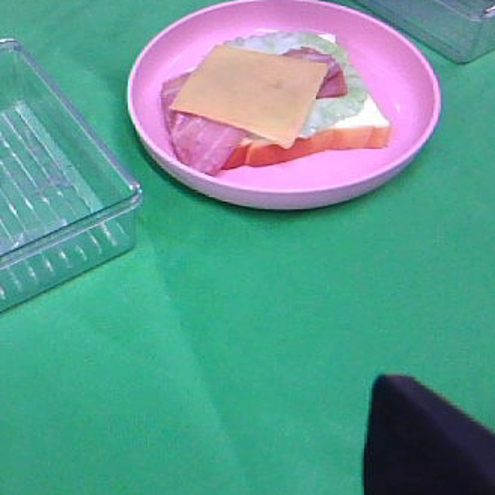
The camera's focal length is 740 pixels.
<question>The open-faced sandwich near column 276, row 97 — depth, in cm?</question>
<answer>50.3 centimetres</answer>
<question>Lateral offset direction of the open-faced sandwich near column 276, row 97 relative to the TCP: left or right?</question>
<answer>Right</answer>
